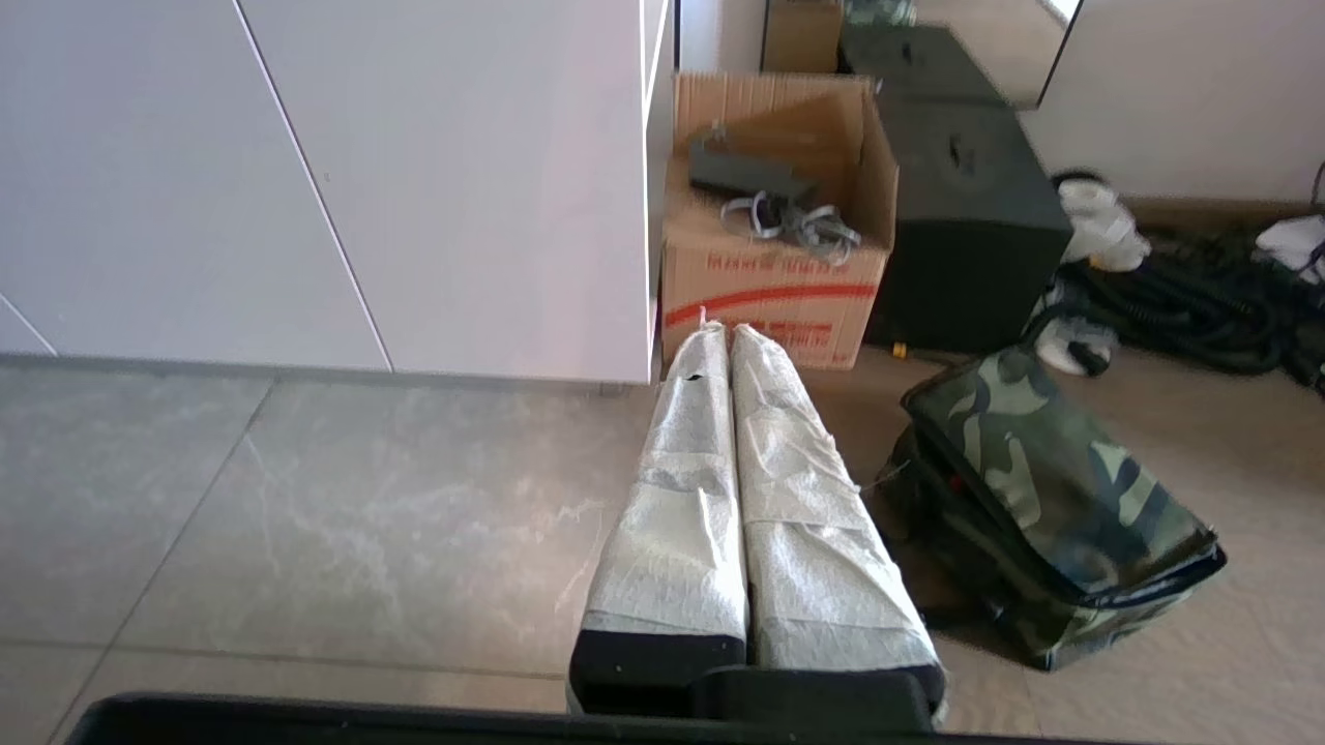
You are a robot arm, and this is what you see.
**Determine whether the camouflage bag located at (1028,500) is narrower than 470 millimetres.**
Yes.

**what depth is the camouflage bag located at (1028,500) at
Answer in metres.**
0.717 metres.

